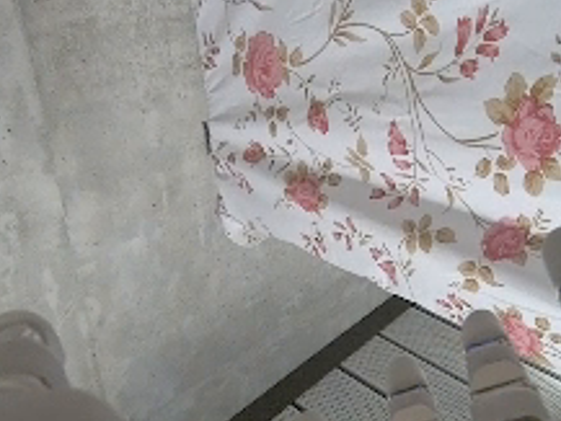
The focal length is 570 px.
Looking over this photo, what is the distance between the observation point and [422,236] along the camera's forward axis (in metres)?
0.634

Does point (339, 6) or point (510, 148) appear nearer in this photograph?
point (510, 148)

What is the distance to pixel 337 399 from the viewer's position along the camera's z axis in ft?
4.358

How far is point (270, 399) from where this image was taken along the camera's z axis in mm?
1301

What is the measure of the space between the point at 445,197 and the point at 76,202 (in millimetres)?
585

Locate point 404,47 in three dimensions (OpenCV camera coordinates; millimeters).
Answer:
(125, -144, 610)

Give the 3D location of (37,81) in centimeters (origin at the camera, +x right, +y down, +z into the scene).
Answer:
(-34.1, -15.8, 85.3)

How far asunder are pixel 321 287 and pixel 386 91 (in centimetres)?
79.0

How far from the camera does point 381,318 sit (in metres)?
1.588

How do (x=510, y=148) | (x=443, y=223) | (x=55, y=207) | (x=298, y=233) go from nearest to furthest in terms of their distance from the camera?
1. (x=510, y=148)
2. (x=443, y=223)
3. (x=298, y=233)
4. (x=55, y=207)

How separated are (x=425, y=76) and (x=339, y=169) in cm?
15.4

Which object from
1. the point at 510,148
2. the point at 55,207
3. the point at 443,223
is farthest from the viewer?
the point at 55,207

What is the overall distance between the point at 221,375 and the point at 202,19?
0.665 metres

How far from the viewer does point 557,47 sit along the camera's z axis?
19.53 inches

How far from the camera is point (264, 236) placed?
34.11 inches

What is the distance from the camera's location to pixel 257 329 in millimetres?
1251

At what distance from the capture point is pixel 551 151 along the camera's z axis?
1.669ft

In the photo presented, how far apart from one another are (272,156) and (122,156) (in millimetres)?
291

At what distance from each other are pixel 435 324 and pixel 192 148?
34.83 inches

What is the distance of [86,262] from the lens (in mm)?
948

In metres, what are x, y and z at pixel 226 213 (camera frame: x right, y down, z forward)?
(-0.086, 0.010, 0.930)

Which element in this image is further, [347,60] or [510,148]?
[347,60]

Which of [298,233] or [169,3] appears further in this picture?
[169,3]
